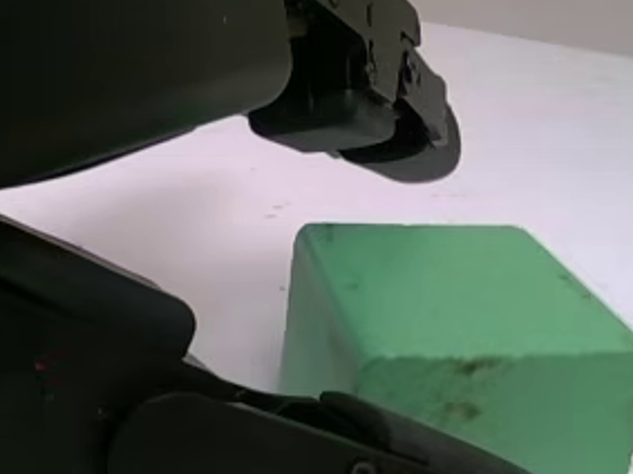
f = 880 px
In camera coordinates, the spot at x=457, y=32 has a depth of 61.5 cm.
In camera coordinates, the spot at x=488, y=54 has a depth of 56.7 cm.
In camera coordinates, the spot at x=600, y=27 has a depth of 58.9 cm.
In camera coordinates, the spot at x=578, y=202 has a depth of 35.8 cm.
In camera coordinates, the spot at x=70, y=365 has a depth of 8.4 cm.
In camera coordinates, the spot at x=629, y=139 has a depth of 43.5 cm.
